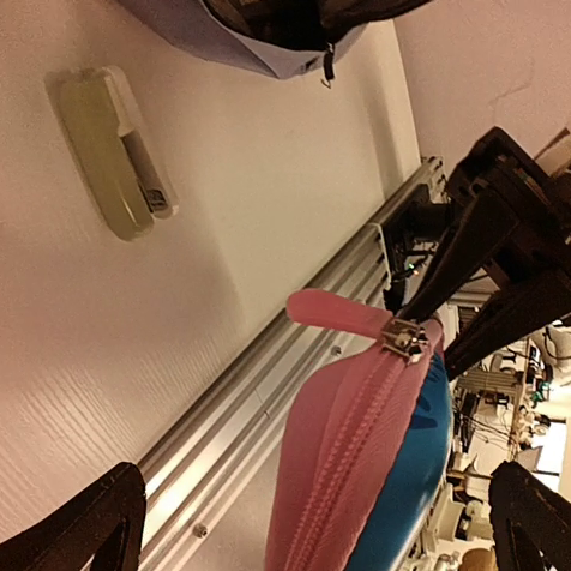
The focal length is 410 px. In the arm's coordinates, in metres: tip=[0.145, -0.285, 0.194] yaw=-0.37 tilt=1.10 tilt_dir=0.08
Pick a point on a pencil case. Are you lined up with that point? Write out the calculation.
Pencil case: at (350, 462)
Where the gripper would land if lowered straight down: (31, 365)
Offset right in the picture ≈ 0.015 m
Offset up in the picture ≈ 0.000 m
Picture right, in the arm's axes = (cos(yaw), sin(yaw)) = (cos(-0.37), sin(-0.37)) = (0.932, -0.362)
Picture up, in the arm's axes = (-sin(yaw), cos(yaw)) = (0.362, 0.932)
Move = offset right × picture right + offset up × picture up = 0.015 × (0.932, -0.362) + 0.000 × (0.362, 0.932) = (0.014, -0.005) m
Goal = tip + move = (0.145, -0.285) + (0.014, -0.005) = (0.159, -0.290) m
Distance to move = √(0.014² + (-0.005)²) = 0.015 m
Lined up (within 0.02 m)? 0.015 < 0.02, so yes
